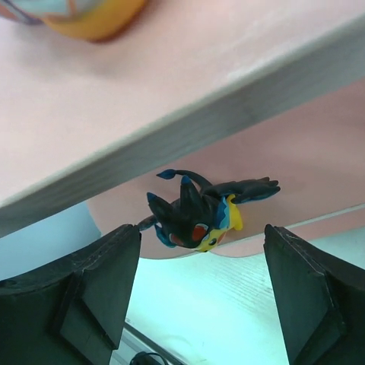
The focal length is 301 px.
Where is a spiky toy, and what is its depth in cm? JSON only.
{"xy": [201, 217], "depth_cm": 15.4}
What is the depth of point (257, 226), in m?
0.193
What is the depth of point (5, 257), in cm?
44.4
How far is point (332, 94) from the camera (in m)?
0.188
